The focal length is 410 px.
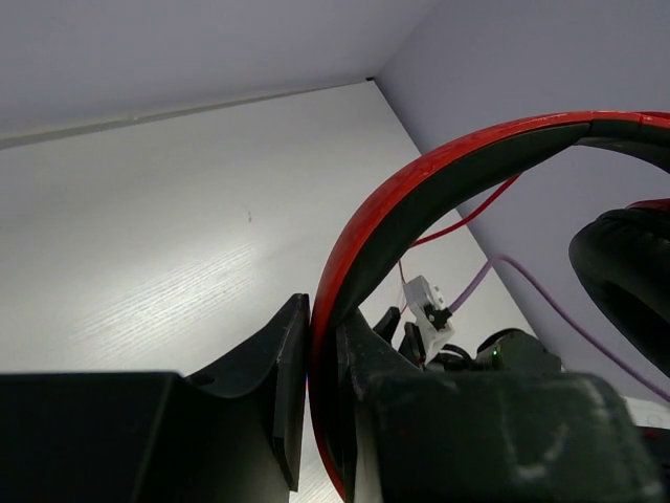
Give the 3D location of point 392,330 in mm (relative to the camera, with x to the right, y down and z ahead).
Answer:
(61, 83, 463)

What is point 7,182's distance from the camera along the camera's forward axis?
472 millimetres

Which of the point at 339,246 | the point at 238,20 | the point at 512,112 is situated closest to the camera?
the point at 339,246

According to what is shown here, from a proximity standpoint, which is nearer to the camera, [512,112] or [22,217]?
[22,217]

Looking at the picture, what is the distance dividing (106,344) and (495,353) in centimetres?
42.0

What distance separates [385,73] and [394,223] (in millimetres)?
895

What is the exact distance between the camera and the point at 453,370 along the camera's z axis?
436 mm

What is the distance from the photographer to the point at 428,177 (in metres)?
0.111

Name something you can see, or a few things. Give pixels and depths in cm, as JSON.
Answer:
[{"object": "headband", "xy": [419, 178], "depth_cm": 11.0}]

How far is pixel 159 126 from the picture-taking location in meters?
0.599

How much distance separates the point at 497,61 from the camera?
73.4 cm

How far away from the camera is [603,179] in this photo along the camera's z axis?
0.683 m

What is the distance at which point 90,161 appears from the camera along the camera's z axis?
20.81 inches

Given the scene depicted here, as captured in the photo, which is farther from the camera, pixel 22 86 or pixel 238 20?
pixel 238 20

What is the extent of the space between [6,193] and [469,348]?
72.9 centimetres

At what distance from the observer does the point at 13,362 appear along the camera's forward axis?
0.415m

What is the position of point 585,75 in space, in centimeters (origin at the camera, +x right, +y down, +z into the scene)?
(39.7, -29.1, 65.0)

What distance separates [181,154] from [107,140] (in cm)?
9.7
